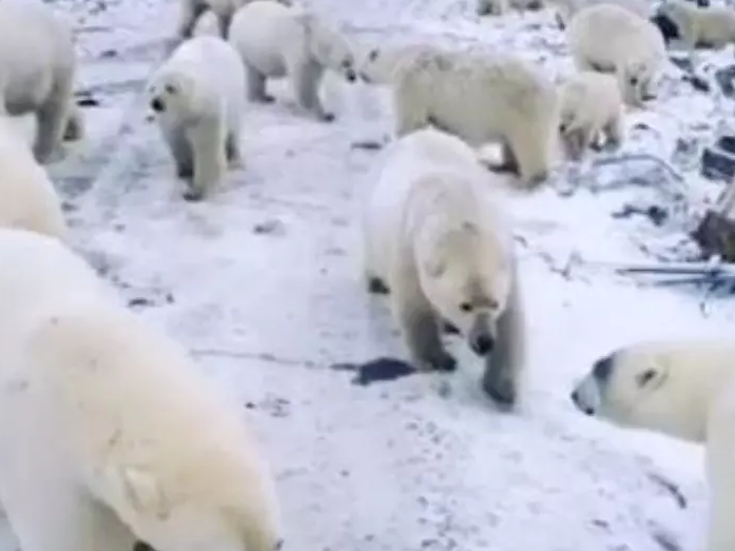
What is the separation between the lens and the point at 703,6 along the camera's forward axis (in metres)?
15.3

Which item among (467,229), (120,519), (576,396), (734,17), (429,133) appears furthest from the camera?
(734,17)

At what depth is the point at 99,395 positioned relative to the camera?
3531 millimetres

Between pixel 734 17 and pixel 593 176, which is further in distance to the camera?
pixel 734 17

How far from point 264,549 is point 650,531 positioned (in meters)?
1.71

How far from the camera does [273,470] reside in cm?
495

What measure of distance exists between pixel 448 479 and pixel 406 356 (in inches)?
41.9

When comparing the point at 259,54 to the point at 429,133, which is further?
the point at 259,54

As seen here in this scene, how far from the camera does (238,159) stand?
8.82 m

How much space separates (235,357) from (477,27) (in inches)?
336

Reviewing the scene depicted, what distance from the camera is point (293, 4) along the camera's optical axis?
13.3m

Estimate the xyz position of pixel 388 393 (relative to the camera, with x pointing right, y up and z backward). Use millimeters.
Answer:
(79, -444, -5583)

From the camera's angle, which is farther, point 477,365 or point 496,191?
point 496,191

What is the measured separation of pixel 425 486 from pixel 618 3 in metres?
9.69

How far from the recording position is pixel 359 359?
5918mm

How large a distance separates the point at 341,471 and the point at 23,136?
13.3 ft

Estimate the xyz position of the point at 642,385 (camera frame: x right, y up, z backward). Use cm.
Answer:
(74, -30, -403)

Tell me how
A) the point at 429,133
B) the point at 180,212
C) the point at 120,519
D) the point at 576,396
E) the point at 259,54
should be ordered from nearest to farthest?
the point at 120,519, the point at 576,396, the point at 429,133, the point at 180,212, the point at 259,54

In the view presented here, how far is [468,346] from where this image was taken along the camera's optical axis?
5.46 meters

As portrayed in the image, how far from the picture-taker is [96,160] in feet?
29.4

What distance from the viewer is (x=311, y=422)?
17.5 feet

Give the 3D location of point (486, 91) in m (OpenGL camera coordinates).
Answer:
(0.67, 1.04, -8.43)

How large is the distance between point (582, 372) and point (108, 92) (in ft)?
20.2
